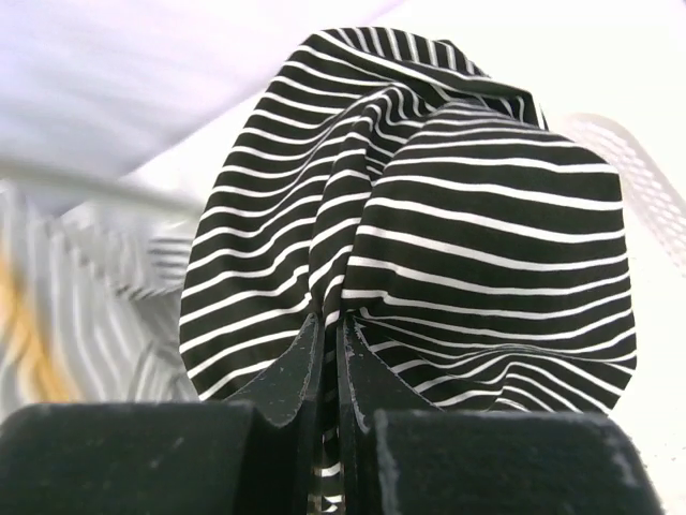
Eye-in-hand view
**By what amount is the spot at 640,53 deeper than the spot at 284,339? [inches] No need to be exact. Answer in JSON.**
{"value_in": 10}

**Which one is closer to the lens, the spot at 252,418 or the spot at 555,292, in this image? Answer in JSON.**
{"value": "spot at 252,418"}

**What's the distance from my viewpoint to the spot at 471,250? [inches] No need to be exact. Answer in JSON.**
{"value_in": 6}

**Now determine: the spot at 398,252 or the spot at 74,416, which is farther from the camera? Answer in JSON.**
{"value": "spot at 398,252"}

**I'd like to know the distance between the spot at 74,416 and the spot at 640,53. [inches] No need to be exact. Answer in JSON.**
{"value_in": 22}

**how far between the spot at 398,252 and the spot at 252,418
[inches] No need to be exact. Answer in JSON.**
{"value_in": 5}

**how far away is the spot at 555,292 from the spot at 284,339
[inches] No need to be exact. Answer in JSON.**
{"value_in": 4}

